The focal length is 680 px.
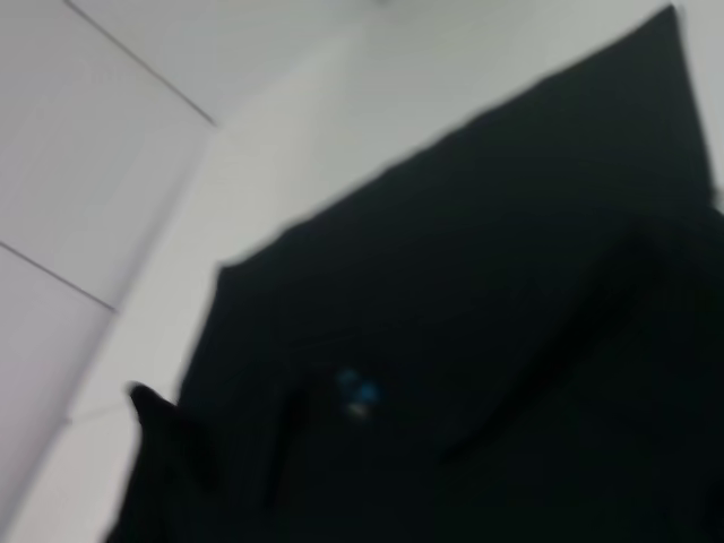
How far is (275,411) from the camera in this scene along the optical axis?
21.84 inches

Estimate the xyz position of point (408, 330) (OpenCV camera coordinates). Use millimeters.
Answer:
(29, 42, 495)

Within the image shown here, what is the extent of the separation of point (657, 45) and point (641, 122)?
75 mm

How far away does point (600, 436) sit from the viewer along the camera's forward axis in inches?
13.45

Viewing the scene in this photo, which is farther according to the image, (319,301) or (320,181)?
(320,181)

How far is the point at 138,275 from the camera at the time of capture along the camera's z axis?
3.374 ft

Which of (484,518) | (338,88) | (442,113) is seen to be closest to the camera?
(484,518)

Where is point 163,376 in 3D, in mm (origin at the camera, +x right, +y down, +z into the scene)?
(-225, 112, 752)

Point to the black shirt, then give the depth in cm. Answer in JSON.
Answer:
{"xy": [475, 318], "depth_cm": 45.4}

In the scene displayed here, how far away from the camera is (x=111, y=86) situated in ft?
3.523

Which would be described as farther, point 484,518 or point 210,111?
point 210,111

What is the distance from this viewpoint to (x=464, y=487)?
383 millimetres

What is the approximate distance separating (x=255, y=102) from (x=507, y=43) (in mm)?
566

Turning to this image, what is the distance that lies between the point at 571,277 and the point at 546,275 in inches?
0.74

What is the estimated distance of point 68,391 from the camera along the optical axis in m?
0.929

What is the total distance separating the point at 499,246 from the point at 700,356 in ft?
0.578

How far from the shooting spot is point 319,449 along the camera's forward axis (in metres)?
0.490

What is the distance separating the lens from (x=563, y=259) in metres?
0.429
